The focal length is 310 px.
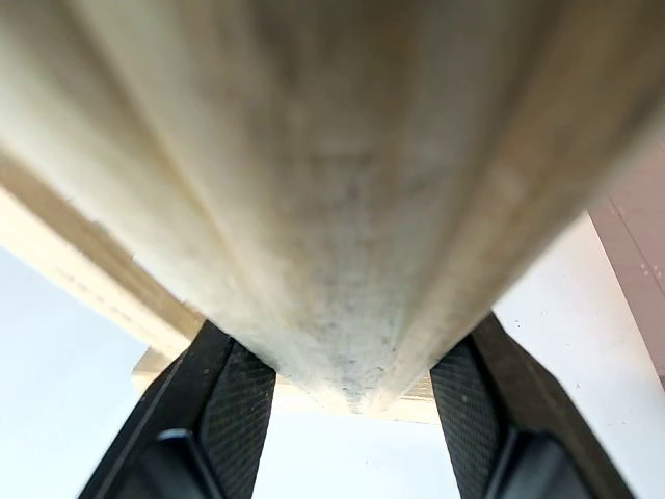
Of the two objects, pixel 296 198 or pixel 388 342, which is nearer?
pixel 296 198

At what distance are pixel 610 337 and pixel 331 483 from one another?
24.4cm

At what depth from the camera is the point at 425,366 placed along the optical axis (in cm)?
7.9

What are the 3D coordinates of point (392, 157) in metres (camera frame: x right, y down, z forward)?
(0.006, -0.012, 0.035)

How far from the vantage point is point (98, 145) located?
0.036 m

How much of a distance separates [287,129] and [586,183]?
37 millimetres

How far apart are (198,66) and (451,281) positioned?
43 mm

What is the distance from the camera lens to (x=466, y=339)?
66mm

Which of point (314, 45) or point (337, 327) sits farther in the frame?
point (337, 327)

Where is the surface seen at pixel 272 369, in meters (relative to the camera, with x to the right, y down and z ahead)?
(-0.018, 0.026, 0.082)

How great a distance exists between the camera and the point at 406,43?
0.090 ft

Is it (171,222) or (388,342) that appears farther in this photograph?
(388,342)

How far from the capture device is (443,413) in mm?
78

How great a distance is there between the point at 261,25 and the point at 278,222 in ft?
0.068

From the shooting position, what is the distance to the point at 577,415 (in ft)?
0.175

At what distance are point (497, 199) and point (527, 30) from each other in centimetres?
1.7

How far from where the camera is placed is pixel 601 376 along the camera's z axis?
0.231 meters

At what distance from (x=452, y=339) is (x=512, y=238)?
30 millimetres

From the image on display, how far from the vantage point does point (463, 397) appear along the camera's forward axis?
67 mm

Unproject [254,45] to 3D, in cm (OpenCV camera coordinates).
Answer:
(-0.8, -2.0, 2.8)

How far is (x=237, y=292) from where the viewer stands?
55mm
